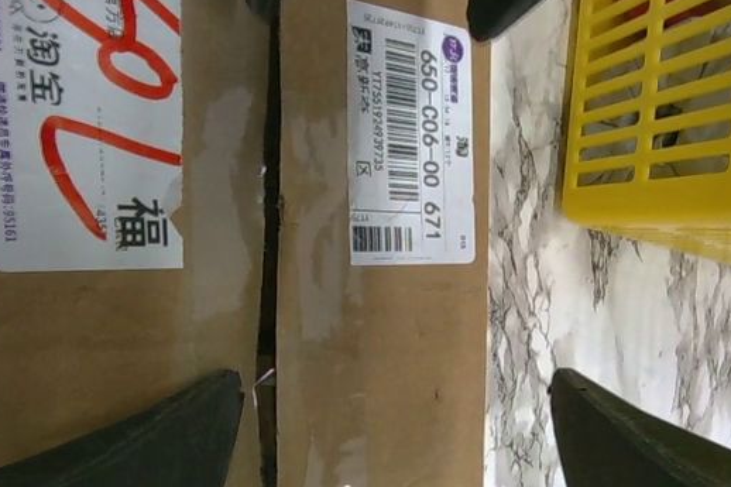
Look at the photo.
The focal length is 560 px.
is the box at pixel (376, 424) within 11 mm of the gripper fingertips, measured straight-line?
no

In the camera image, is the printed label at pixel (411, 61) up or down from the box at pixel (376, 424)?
up

